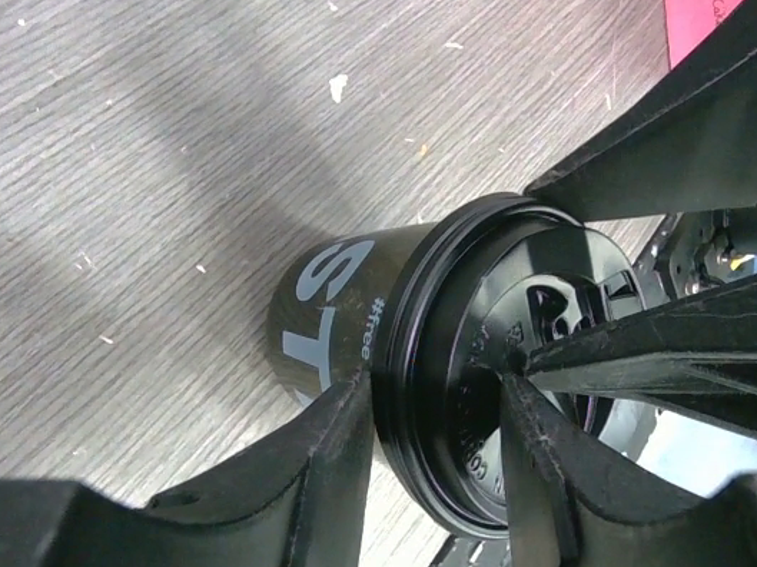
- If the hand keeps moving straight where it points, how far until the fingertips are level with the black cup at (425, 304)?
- Around 0.7 cm.
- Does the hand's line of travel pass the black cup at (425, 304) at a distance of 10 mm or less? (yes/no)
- No.
